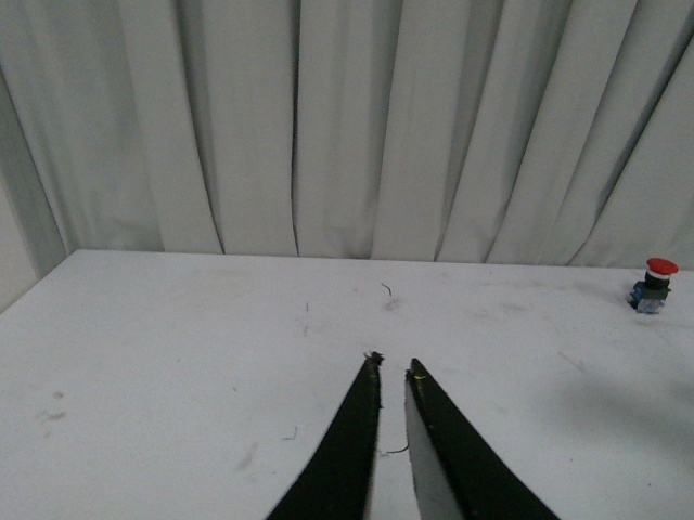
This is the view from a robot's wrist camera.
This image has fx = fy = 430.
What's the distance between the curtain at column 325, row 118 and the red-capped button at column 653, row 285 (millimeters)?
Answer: Looks like 510 mm.
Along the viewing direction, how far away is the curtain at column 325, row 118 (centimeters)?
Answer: The curtain at column 325, row 118 sits about 56.8 cm away.
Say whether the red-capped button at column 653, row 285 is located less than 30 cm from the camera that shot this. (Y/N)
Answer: N
